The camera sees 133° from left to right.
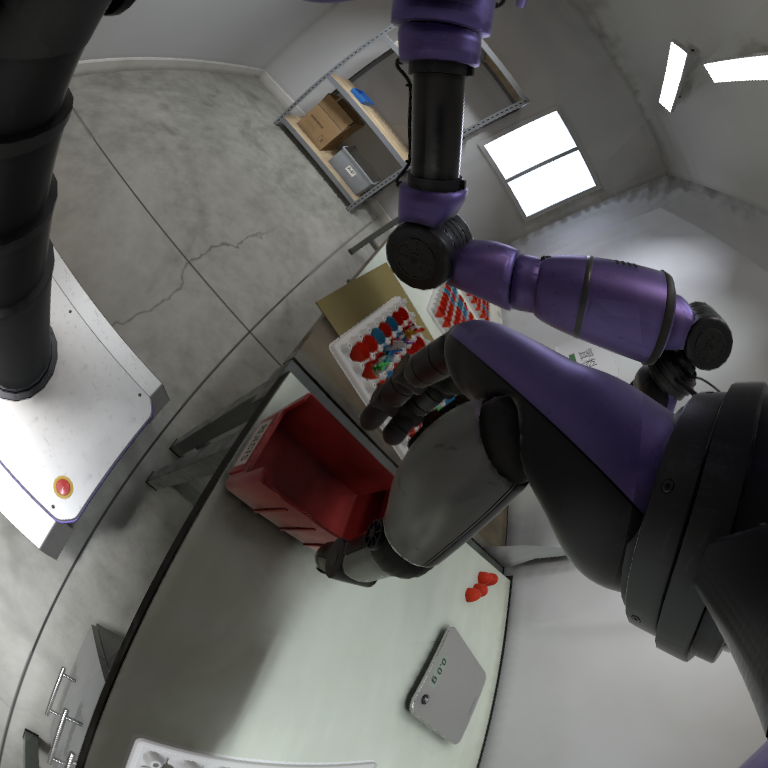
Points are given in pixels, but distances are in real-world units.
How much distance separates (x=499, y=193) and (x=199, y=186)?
2.235m

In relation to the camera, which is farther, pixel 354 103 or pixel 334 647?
pixel 354 103

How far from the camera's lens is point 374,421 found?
320 millimetres

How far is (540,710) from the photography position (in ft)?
1.269

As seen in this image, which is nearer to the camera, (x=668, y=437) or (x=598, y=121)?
(x=668, y=437)

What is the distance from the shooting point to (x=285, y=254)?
1599mm

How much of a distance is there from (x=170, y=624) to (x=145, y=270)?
47.49 inches

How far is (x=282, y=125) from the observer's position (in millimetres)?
1990

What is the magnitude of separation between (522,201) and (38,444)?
3113 millimetres

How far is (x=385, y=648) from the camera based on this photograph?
0.334 m

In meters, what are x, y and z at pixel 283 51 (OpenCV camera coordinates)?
(-0.884, -2.924, 1.738)

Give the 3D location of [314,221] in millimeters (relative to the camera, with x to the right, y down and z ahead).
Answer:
(-447, -1044, 1912)

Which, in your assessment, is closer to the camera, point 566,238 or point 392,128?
point 566,238

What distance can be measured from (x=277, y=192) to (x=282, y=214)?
0.191 meters

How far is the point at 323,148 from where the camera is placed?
6.874 feet

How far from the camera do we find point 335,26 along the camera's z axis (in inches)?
60.71

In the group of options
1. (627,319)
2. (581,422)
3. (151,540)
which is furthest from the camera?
(151,540)

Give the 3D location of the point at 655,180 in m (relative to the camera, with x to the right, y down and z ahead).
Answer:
(2.281, -1.710, 1.716)

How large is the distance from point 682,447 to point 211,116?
96.17 inches

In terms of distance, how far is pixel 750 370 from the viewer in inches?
21.03

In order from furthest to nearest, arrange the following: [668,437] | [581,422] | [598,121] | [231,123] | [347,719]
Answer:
[598,121], [231,123], [347,719], [581,422], [668,437]

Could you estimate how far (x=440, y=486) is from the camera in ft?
0.418

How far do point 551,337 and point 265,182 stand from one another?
5.864ft
